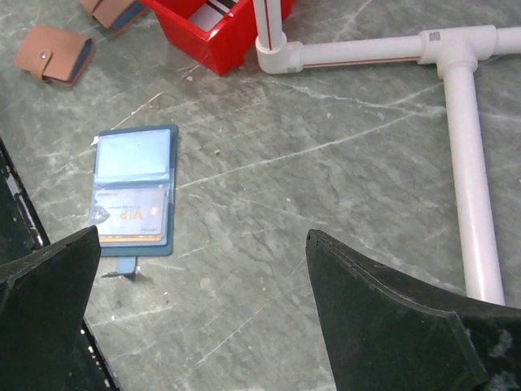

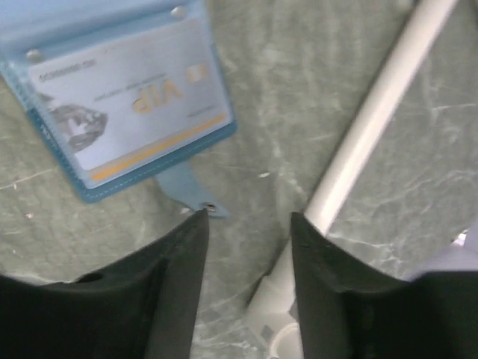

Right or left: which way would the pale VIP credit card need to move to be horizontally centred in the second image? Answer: right
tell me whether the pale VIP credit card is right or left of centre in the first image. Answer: left
